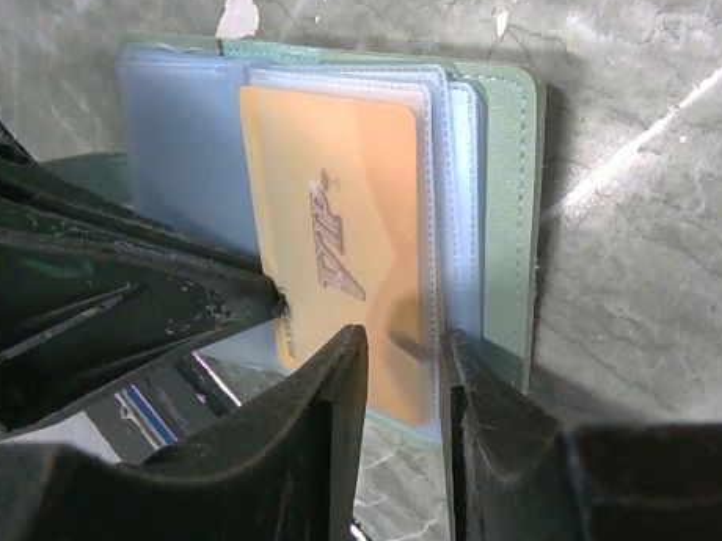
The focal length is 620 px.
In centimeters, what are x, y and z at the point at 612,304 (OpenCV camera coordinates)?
(5.2, 0.7, 12.3)

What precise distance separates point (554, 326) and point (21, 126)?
283mm

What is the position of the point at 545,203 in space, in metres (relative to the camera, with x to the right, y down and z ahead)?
(0.039, -0.014, 0.127)

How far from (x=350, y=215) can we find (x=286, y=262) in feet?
0.11

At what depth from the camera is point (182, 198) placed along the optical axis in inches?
8.83

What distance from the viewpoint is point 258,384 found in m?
0.23

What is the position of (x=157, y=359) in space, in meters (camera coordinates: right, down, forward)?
(-0.057, 0.025, 0.181)

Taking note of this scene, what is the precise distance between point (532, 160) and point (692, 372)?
5.2 cm

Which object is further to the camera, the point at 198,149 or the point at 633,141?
the point at 198,149

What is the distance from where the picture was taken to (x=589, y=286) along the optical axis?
12.5 cm

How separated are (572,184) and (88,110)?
0.685 ft

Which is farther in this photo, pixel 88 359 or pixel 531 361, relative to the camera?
pixel 88 359

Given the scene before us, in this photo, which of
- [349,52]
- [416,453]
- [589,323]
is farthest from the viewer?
[416,453]

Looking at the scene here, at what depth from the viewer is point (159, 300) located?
17.4 centimetres

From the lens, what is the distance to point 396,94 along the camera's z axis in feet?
0.47

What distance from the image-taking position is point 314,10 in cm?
15.7

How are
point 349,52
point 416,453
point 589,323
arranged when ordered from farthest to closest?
1. point 416,453
2. point 349,52
3. point 589,323

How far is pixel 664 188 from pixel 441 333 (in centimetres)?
6.6

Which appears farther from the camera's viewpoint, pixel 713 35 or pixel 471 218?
pixel 471 218

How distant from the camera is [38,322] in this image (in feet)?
0.57

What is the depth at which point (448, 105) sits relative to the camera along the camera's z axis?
13.7 centimetres

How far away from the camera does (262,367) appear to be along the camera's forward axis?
0.22 m

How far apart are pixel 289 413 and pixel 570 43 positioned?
0.08m
